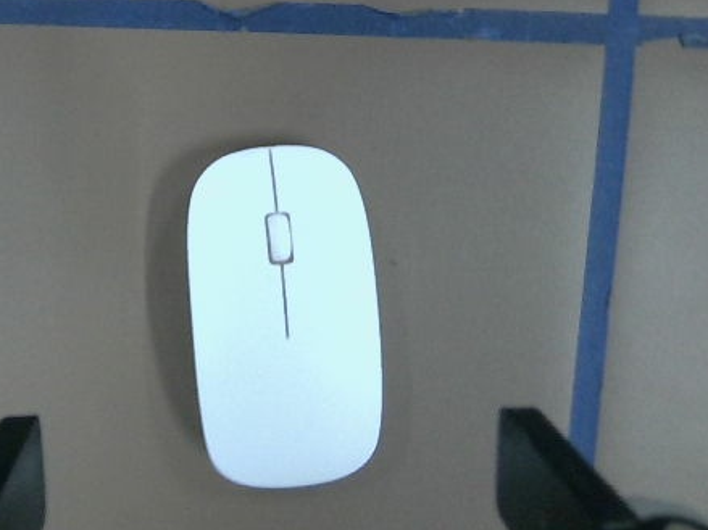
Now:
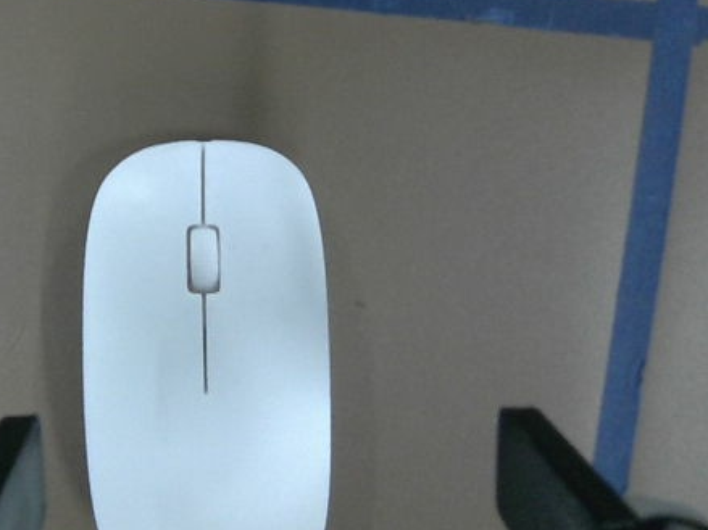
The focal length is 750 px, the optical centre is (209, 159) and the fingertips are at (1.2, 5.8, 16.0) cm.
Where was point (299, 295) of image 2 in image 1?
[352, 261]
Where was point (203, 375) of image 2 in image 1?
[285, 326]
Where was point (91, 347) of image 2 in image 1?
[196, 310]
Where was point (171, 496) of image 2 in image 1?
[264, 421]
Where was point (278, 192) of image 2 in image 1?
[330, 183]
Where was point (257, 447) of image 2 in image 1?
[326, 378]
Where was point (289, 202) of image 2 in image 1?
[339, 190]
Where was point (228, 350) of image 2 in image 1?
[302, 306]
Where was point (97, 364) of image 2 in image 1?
[203, 325]
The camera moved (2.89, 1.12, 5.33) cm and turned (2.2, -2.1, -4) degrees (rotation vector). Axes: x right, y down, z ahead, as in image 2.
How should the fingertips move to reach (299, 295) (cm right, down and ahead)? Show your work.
Match in image 1: (352, 261)
Lens distortion: small
Corrected for the turn = (352, 261) rotated by (-2.2, 2.1, 4) degrees = (373, 302)
Parallax in x = 373 - 299 = 74 px
Pixels from centre = 373 - 209 = 164 px
Depth = (focal length * move right - pixels from centre * move ahead) / parallax = (750 * 2.89 - 164 * 5.33) / 74 = (2167.5 - 874.12) / 74 = 1293.38 / 74 = 17.5 cm
Right of the camera = (x - centre x) * depth / focal length = (299 - 209) * 17.5 / 750 = 2.1 cm
Down from the camera = (y - centre y) * depth / focal length = (295 - 159) * 17.5 / 750 = 3.2 cm
Offset = (right, down, depth) - fingertips = (2.1, 3.2, 17.5) - (1.2, 5.8, 16.0) = (0.9, -2.6, 1.5) cm
Between the fingers? no
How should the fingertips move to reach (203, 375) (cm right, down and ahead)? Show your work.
Match in image 1: (285, 326)
Lens distortion: small
Corrected for the turn = (285, 326) rotated by (-2.2, 2.1, 4) degrees = (301, 363)
Parallax in x = 301 - 203 = 98 px
Pixels from centre = 301 - 209 = 92 px
Depth = (focal length * move right - pixels from centre * move ahead) / parallax = (750 * 2.89 - 92 * 5.33) / 98 = (2167.5 - 490.36) / 98 = 1677.14 / 98 = 17.1 cm
Right of the camera = (x - centre x) * depth / focal length = (203 - 209) * 17.1 / 750 = -0.1 cm
Down from the camera = (y - centre y) * depth / focal length = (375 - 159) * 17.1 / 750 = 4.9 cm
Offset = (right, down, depth) - fingertips = (-0.1, 4.9, 17.1) - (1.2, 5.8, 16.0) = (-1.3, -0.9, 1.1) cm
Between the fingers? maybe
